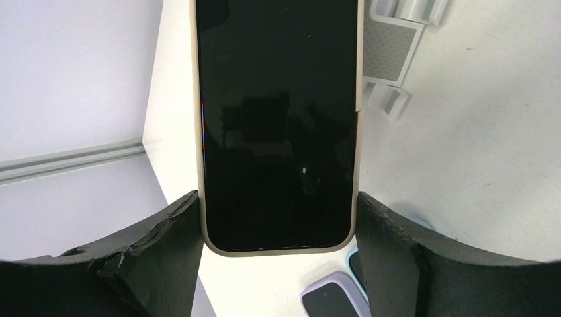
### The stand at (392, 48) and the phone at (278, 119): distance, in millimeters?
In the real scene, the stand at (392, 48) and the phone at (278, 119) are separated by 77 millimeters, point to point.

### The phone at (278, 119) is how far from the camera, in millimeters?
In camera coordinates, the phone at (278, 119) has a depth of 115 millimeters.

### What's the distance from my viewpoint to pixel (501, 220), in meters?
The range from the camera to pixel (501, 220) is 0.136 meters.

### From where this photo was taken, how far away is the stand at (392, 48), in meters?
Seen from the camera, the stand at (392, 48) lies at a depth of 0.146 meters.

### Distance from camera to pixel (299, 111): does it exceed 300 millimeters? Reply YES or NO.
NO

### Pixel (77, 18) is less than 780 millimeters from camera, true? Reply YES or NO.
YES

